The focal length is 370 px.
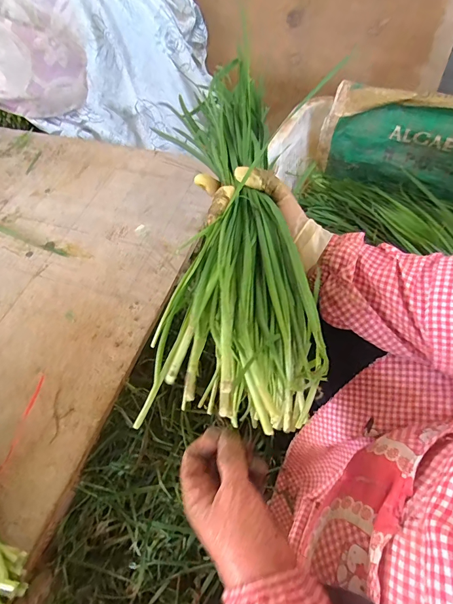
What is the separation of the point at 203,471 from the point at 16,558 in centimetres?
19.2

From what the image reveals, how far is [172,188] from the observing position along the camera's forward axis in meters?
0.621

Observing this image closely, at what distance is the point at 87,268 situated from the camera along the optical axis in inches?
21.33

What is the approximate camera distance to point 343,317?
356 mm

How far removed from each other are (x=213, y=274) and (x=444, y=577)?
229mm

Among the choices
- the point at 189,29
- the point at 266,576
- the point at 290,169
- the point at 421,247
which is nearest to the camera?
the point at 266,576

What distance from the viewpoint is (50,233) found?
1.941 feet

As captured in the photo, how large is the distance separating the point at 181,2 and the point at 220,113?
831mm

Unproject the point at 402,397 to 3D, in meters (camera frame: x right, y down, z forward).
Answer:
(0.173, 0.094, 0.362)

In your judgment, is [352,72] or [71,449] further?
[352,72]

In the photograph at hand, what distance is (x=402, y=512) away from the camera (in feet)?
0.798

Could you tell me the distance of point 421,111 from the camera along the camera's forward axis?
0.692 m

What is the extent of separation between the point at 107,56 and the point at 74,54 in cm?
13.5

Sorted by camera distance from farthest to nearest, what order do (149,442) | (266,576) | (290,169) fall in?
1. (290,169)
2. (149,442)
3. (266,576)

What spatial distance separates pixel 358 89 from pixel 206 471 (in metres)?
0.716

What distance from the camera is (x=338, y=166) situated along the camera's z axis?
2.796ft

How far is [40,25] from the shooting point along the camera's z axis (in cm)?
74.4

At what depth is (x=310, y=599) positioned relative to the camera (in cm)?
24.4

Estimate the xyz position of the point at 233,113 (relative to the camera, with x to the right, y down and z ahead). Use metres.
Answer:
(0.008, -0.218, 0.426)

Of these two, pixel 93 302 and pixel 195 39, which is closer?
pixel 93 302

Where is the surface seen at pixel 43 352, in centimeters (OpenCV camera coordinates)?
(-23.6, 6.5, 47.6)

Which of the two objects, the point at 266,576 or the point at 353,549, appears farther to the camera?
the point at 353,549

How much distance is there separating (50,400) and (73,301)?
0.140 metres
